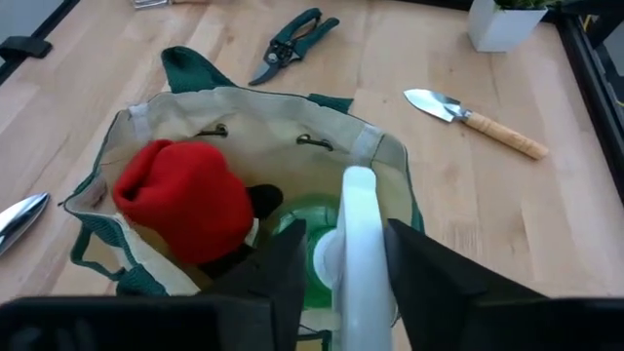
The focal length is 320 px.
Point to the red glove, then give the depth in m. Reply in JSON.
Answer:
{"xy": [185, 200], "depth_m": 0.172}

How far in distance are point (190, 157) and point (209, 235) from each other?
47mm

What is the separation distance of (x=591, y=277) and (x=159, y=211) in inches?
14.79

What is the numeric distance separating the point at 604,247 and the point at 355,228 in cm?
34.7

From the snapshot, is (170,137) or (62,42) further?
(62,42)

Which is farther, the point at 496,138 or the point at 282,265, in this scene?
the point at 496,138

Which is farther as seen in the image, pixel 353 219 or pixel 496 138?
pixel 496 138

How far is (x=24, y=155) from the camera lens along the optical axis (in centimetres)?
32.8

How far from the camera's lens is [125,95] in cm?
37.7

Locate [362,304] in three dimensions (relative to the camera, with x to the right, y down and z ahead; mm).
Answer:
(14, 37, 91)

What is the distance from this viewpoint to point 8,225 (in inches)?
11.07

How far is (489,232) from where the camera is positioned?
0.314m

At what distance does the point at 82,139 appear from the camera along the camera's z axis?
342 mm

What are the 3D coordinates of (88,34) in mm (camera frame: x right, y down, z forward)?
(-307, -194, 425)

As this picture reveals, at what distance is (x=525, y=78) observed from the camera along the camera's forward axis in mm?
432

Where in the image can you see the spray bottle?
(336, 249)

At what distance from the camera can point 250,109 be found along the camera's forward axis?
0.210m

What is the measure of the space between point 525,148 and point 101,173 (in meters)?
0.405

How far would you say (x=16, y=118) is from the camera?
351 mm
